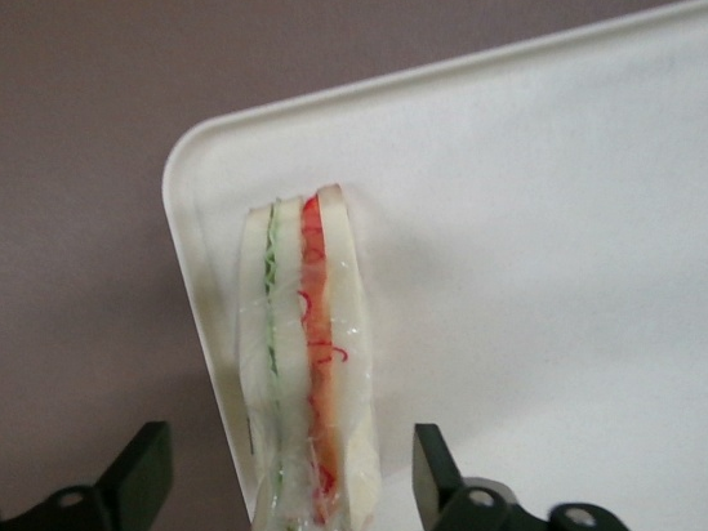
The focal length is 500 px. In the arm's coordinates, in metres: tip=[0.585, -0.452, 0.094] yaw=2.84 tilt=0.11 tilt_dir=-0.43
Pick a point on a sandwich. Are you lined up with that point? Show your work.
Sandwich: pixel (310, 374)
Going straight down, the gripper lands at: (304, 413)
Gap right in the picture: about 0.002 m
Gap up in the picture: about 0.013 m
Picture right, in the arm's axes = (cos(yaw), sin(yaw)) = (cos(2.84), sin(2.84)) = (-0.955, 0.297)
Picture up, in the arm's axes = (-sin(yaw), cos(yaw)) = (-0.297, -0.955)
Move = gap right * picture right + gap up * picture up = 0.002 * (-0.955, 0.297) + 0.013 * (-0.297, -0.955) = (-0.006, -0.012) m
Target = tip + move = (0.585, -0.452) + (-0.006, -0.012) = (0.579, -0.464) m
Distance to move = sqrt((-0.006)^2 + (-0.012)^2) = 0.013 m
Lined up (within 0.02 m)? 0.013 < 0.02, so yes
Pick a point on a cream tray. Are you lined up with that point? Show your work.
Cream tray: pixel (535, 219)
Going straight down, the gripper lands at: (304, 413)
Gap right in the picture: about 0.098 m
Gap up in the picture: about 0.067 m
Picture right, in the arm's axes = (cos(yaw), sin(yaw)) = (cos(2.84), sin(2.84)) = (-0.955, 0.297)
Picture up, in the arm's axes = (-sin(yaw), cos(yaw)) = (-0.297, -0.955)
Move = gap right * picture right + gap up * picture up = 0.098 * (-0.955, 0.297) + 0.067 * (-0.297, -0.955) = (-0.113, -0.035) m
Target = tip + move = (0.585, -0.452) + (-0.113, -0.035) = (0.472, -0.487) m
Distance to move = sqrt((-0.113)^2 + (-0.035)^2) = 0.118 m
Lined up (within 0.02 m)? 0.118 >= 0.02, so no
